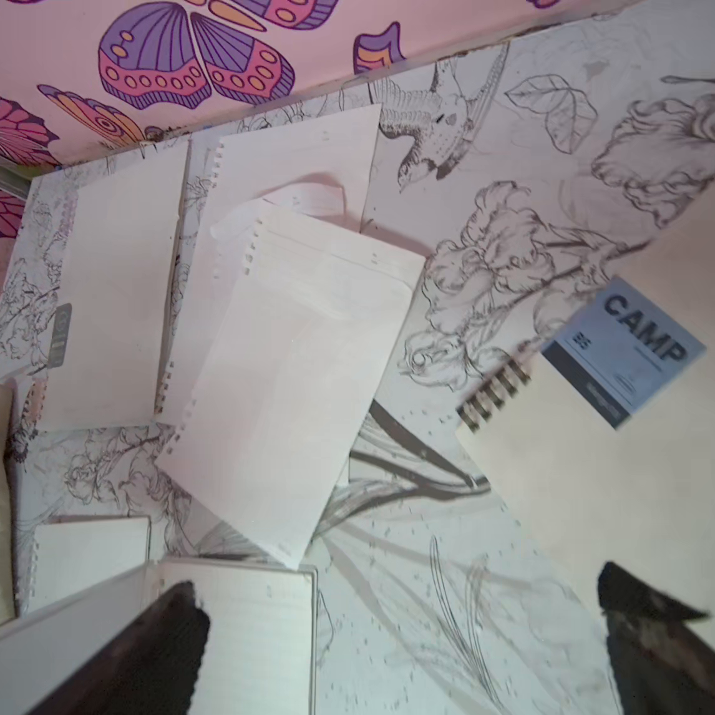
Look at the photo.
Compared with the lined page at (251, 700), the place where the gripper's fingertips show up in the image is higher.
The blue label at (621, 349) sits 17.9 centimetres from the gripper's fingertips.
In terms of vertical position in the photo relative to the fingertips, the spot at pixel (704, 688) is further down.
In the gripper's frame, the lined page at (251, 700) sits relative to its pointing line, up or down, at 21.8 centimetres down.
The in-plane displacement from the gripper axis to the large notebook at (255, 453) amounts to 11.0 centimetres left and 10.6 centimetres down.
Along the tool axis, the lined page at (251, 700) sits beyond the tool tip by 9.3 centimetres.
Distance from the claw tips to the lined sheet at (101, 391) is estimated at 41.3 centimetres.
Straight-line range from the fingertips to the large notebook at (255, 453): 24.4 centimetres.
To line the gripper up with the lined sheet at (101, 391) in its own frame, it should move 28.4 centimetres left and 10.8 centimetres down.
